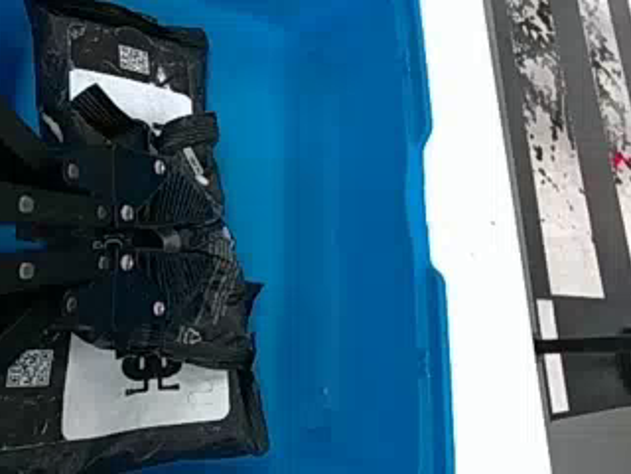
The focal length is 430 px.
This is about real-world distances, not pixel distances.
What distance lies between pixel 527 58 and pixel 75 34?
2240 millimetres

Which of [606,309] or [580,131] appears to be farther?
[580,131]

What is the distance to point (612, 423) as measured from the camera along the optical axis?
5.178 ft

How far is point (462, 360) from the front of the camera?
0.319 meters

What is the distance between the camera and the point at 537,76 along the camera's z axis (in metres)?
1.985

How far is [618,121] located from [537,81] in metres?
0.746

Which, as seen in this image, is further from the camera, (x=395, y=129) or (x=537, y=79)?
(x=537, y=79)

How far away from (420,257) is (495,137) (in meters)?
0.239

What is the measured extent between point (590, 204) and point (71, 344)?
89.26 inches

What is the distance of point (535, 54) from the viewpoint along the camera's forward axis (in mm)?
2030

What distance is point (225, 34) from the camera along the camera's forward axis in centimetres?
28.3

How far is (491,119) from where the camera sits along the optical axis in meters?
0.413

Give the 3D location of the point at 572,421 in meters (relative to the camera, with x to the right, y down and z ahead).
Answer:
(0.931, 0.669, 1.477)

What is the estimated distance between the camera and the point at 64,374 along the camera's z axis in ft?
0.582

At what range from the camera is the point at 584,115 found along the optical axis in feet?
6.962

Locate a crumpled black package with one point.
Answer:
(217, 320)

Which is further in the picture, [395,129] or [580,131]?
[580,131]

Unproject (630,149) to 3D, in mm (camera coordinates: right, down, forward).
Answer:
(1796, -502, 2302)
